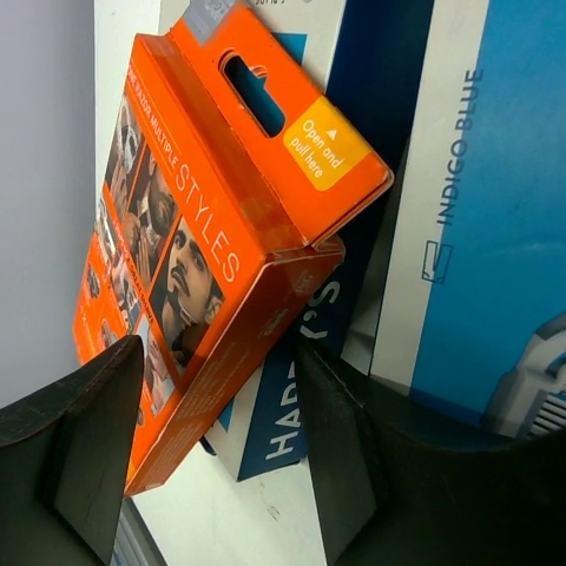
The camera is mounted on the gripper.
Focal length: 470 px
Q: Fingertips: closer than 21 centimeters to the box located at (488,333)?
A: yes
Q: Please report the distance between the fingertips and the slanted orange pack located at (226,195). Round it.
A: Roughly 6 centimeters.
